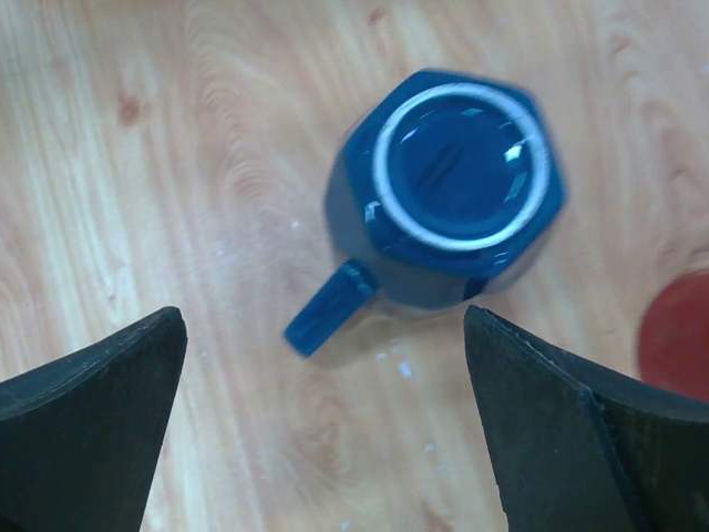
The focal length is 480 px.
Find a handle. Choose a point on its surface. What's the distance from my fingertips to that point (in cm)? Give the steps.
Where the fingertips would meet: at (307, 321), depth ~ 14.9 cm
Handle: at (349, 288), depth ~ 16.1 cm
Forward = object depth - fingertip depth = 16.1 - 14.9 = 1.2 cm
Right of the fingertips ~ 1.4 cm
Down from the fingertips ~ -0.9 cm
Total distance = sqrt(forward**2 + right**2 + down**2) = sqrt(1.2**2 + 1.4**2 + (-0.9)**2) = 2.1 cm
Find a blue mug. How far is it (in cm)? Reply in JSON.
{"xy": [447, 194], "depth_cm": 13.2}
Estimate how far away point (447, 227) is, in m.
0.13
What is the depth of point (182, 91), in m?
0.25
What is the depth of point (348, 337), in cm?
23.5
